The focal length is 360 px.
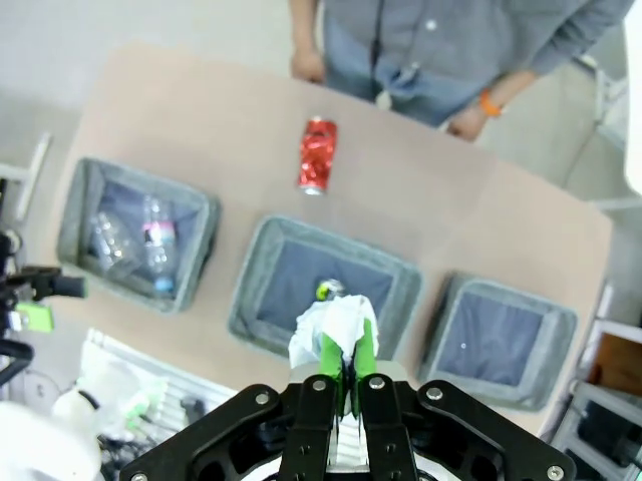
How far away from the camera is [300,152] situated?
0.65 meters

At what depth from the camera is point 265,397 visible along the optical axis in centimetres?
10.4

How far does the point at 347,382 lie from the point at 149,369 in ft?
2.71

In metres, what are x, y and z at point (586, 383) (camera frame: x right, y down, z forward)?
(1.412, 0.709, 1.492)

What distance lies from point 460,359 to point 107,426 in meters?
0.76

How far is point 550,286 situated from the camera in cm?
66.3

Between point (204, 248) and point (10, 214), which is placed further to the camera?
point (10, 214)

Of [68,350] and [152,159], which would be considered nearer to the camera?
[152,159]

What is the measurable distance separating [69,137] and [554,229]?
2006 millimetres

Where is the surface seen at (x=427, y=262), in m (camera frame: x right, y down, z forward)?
(0.200, 0.024, 0.660)

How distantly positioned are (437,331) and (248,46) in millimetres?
1499

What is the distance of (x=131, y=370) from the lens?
79.5cm

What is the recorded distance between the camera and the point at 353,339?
139 mm

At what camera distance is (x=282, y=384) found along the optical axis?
666 mm

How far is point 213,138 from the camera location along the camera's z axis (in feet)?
2.14

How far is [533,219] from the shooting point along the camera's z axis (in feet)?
2.16

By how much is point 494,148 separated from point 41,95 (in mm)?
2378

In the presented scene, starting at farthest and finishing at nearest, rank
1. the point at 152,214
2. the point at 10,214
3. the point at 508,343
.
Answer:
1. the point at 10,214
2. the point at 508,343
3. the point at 152,214

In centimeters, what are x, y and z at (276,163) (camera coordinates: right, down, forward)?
(-7.7, -15.5, 65.3)

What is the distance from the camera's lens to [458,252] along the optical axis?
2.166 feet

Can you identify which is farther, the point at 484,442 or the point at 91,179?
the point at 91,179

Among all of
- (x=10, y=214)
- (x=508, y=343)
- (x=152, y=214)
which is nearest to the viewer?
(x=152, y=214)

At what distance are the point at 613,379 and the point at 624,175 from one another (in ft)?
3.77
